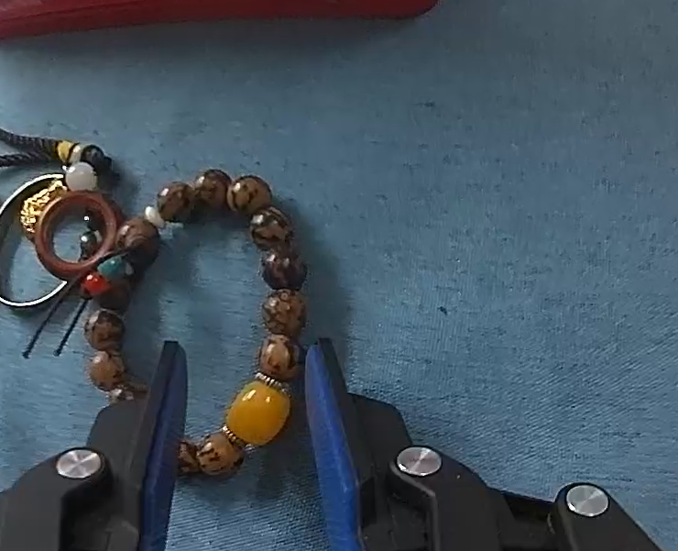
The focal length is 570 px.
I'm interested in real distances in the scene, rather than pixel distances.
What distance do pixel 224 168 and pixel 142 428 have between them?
0.309ft

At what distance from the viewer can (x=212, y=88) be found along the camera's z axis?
0.173 m

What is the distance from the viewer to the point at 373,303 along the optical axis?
0.139 meters

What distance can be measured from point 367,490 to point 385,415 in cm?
2.2

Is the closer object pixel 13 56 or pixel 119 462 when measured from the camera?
pixel 119 462

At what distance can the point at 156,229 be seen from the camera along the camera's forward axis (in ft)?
0.505

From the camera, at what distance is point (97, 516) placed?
6.9cm

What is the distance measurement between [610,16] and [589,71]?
0.98 inches

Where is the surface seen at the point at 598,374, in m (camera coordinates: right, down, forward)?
(0.061, 0.024, 0.121)

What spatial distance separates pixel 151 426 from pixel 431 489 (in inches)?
1.79

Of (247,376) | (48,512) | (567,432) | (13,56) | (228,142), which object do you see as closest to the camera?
(48,512)

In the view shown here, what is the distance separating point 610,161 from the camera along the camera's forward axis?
13.4 cm

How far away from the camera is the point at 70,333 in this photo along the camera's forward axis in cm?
15.8

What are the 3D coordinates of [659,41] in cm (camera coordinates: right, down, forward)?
(10.0, -6.5, 14.0)

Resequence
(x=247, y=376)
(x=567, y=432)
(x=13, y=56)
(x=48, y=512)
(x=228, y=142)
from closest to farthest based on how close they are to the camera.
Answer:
(x=48, y=512), (x=567, y=432), (x=247, y=376), (x=228, y=142), (x=13, y=56)

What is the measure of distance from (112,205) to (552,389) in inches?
5.24

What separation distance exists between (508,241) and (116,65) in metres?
0.153

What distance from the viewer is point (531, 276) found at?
0.430 feet

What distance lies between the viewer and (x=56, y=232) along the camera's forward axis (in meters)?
0.171

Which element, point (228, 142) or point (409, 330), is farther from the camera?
point (228, 142)

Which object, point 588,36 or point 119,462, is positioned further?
point 588,36

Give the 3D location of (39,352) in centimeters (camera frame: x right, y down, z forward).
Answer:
(-9.2, 2.6, 15.8)

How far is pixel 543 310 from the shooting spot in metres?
0.128
